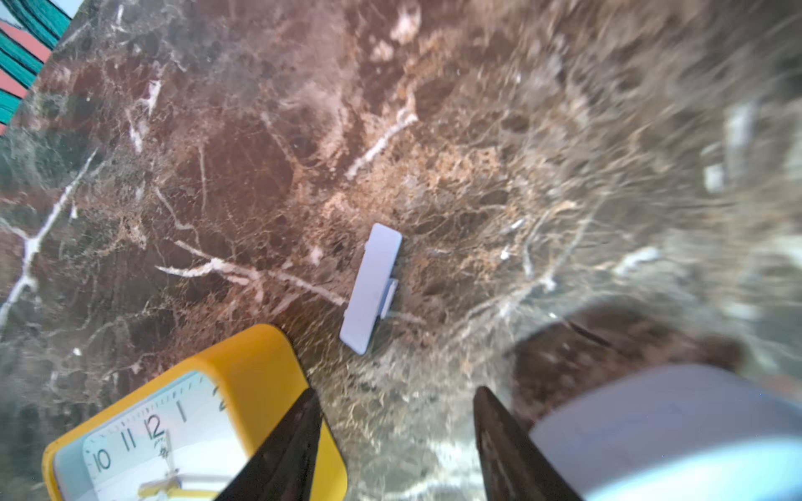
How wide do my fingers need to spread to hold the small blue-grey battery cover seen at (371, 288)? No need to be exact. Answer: The real width of the small blue-grey battery cover seen at (371, 288) is roughly 21 mm.
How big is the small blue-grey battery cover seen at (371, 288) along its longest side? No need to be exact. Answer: From one end to the other, the small blue-grey battery cover seen at (371, 288) is roughly 61 mm.
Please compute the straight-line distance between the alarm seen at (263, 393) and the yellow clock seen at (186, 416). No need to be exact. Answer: The estimated distance from the yellow clock seen at (186, 416) to the alarm seen at (263, 393) is 35 mm.
